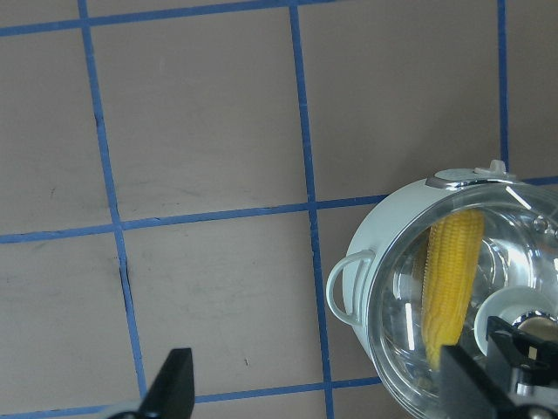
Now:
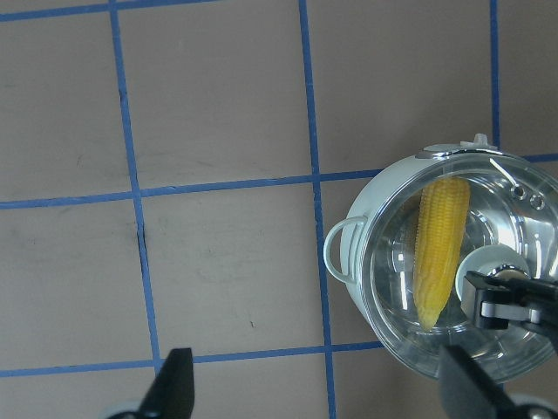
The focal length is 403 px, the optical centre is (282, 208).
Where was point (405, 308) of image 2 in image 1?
[412, 348]
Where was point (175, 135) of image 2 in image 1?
[158, 162]
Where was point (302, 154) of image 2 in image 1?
[296, 180]
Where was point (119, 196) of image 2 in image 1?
[99, 230]
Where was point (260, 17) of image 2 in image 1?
[248, 32]
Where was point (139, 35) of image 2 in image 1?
[115, 54]
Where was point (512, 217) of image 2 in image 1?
[528, 250]
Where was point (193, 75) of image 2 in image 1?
[177, 97]
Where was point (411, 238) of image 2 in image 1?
[419, 270]
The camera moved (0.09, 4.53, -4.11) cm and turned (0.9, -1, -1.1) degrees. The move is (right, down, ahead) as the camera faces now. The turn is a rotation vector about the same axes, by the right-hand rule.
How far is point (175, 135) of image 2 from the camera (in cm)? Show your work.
Same point in image 1: (158, 162)
Lens distortion: small
With the camera's turn undone = (158, 162) rotated by (-0.9, 1, 1.1) degrees = (167, 166)
Shift in y = 166 - 135 = 31 px
Pixels from centre = 166 - 208 = -42 px
Depth = (focal length · move down - pixels from centre · move ahead) / shift = (403 · 4.53 - (-42) · (-4.11)) / 31 = (1825.59 - 172.62) / 31 = 1652.97 / 31 = 53.3 cm
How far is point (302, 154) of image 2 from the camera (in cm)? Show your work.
Same point in image 1: (296, 180)
Lens distortion: small
With the camera's turn undone = (296, 180) rotated by (-0.9, 1, 1.1) degrees = (304, 187)
Shift in y = 187 - 154 = 33 px
Pixels from centre = 187 - 208 = -21 px
Depth = (focal length · move down - pixels from centre · move ahead) / shift = (403 · 4.53 - (-21) · (-4.11)) / 33 = (1825.59 - 86.31) / 33 = 1739.28 / 33 = 52.7 cm
